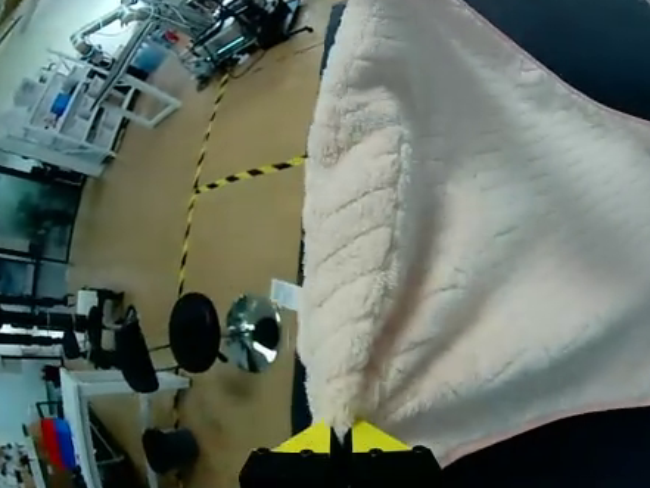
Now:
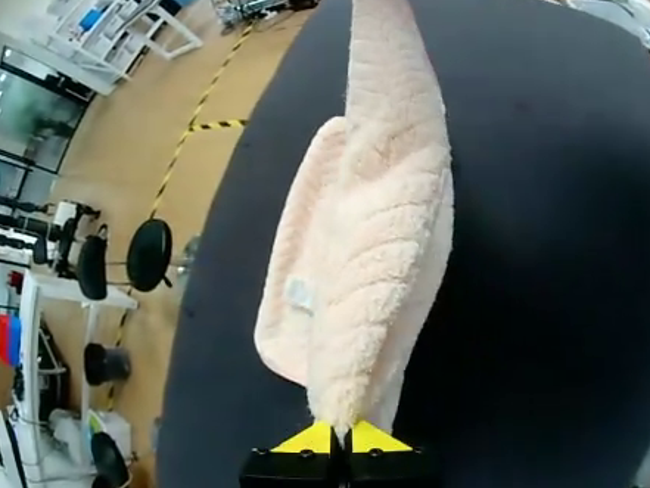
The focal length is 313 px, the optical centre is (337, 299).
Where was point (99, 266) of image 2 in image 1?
[140, 352]
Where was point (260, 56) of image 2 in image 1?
[245, 102]
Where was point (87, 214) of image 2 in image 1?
[110, 299]
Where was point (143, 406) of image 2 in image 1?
[219, 485]
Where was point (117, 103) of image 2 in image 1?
[111, 182]
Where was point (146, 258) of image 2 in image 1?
[190, 336]
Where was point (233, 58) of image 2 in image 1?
[218, 110]
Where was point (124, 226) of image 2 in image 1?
[153, 304]
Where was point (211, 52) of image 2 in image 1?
[193, 110]
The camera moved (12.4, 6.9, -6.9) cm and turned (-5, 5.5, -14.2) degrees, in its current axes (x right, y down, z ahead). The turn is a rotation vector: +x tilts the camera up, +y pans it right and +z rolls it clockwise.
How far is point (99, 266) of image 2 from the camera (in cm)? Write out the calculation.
Same point in image 1: (140, 352)
Lens distortion: too large to triangulate
Depth by eye ≈ 99.5 cm
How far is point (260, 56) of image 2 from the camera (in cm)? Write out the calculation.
Same point in image 1: (245, 102)
Lens distortion: too large to triangulate
Depth by eye ≈ 146.7 cm
